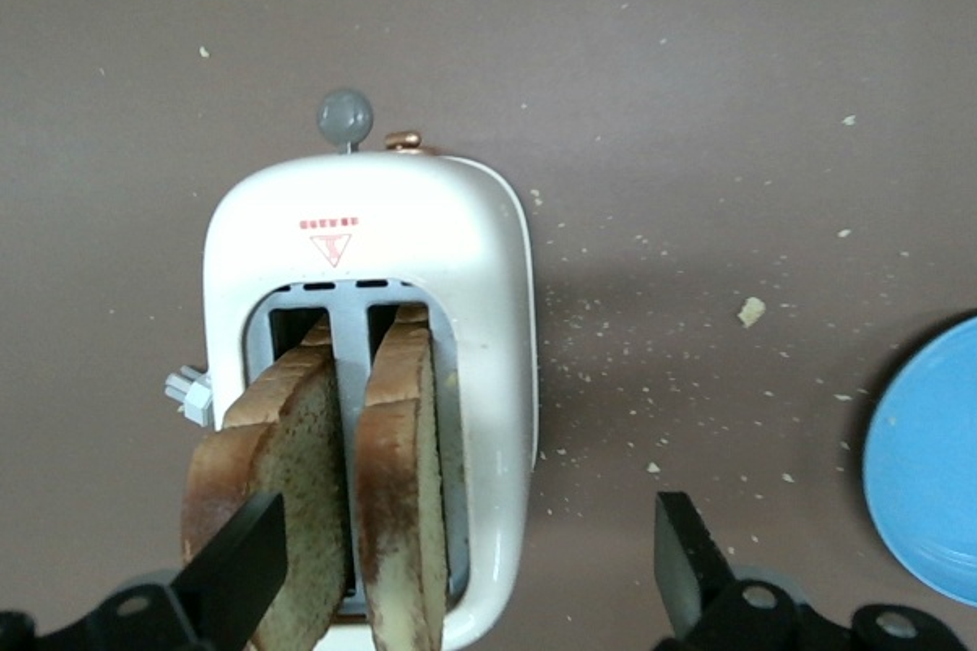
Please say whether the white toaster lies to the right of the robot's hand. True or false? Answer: false
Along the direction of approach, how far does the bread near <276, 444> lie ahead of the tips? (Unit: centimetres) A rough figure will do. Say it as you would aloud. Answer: five centimetres
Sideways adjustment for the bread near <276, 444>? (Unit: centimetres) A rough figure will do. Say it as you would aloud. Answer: left by seven centimetres
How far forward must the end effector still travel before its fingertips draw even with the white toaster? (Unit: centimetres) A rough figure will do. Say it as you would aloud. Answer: nine centimetres
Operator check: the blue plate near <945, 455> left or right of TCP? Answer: right
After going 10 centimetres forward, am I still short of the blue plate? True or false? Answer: true
